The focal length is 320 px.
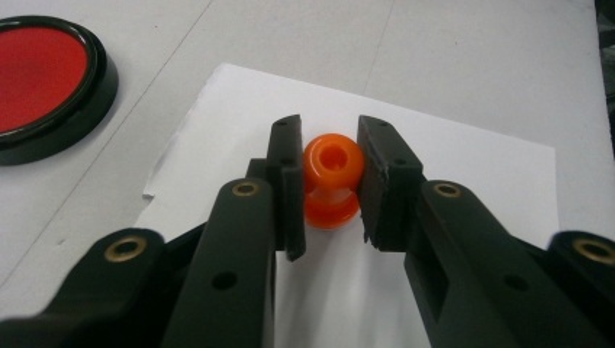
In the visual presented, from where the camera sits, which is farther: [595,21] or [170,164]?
[595,21]

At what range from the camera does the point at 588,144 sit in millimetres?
134

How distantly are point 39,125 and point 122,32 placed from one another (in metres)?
0.065

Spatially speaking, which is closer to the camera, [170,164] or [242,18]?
[170,164]

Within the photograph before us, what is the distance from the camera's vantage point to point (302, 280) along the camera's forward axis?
105 mm

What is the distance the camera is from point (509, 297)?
47 millimetres

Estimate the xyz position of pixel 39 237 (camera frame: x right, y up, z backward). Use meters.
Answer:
(-0.093, -0.022, -0.108)

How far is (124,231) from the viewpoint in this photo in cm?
6.0

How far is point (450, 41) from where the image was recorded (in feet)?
0.519

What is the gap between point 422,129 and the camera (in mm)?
133

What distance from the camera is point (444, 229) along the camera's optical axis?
6.1cm

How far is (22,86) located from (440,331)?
0.164 metres

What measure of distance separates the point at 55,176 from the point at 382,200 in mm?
121

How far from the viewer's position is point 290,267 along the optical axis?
10.6cm

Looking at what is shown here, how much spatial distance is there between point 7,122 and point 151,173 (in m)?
0.054

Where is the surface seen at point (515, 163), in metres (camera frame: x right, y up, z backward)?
(0.085, 0.005, -0.128)

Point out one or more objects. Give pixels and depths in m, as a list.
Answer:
- small orange stamp (332,179): 0.093 m

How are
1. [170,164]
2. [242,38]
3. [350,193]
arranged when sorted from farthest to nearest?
[242,38] → [170,164] → [350,193]
